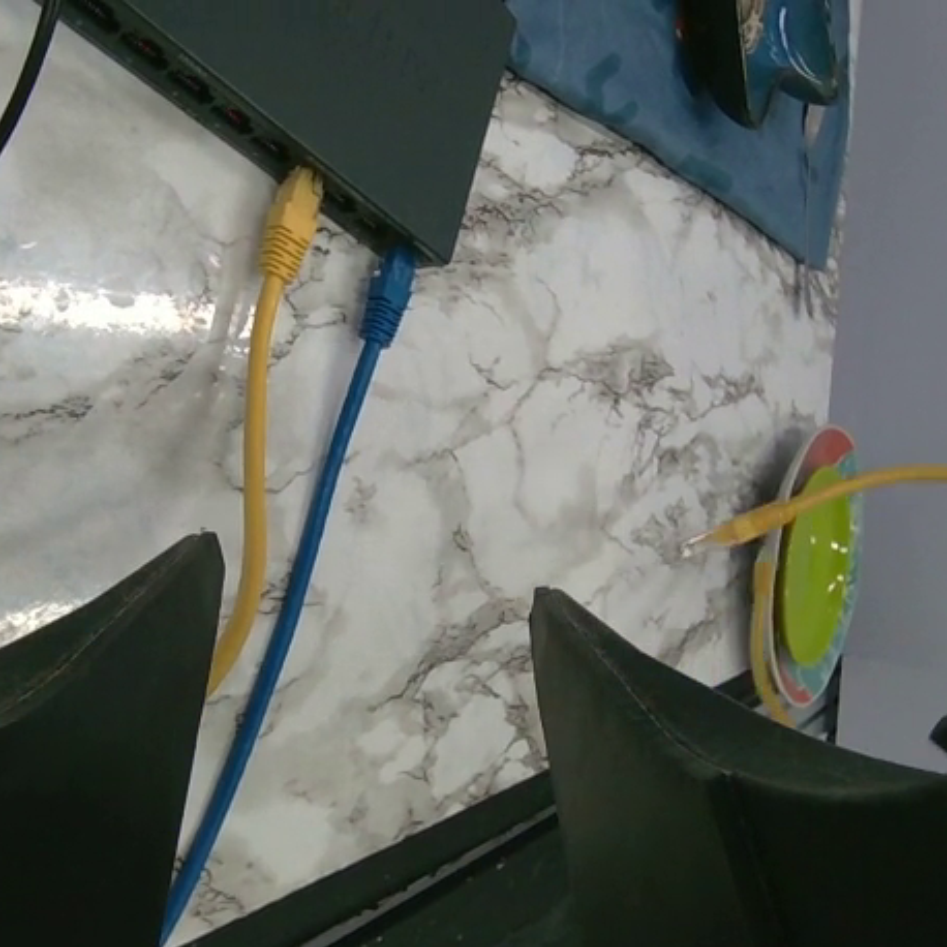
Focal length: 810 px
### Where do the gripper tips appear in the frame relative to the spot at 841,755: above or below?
Above.

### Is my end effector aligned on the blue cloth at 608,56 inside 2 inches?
No.

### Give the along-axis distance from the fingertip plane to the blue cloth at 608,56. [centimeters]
31.0 centimeters.

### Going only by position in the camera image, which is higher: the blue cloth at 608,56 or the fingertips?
The blue cloth at 608,56.

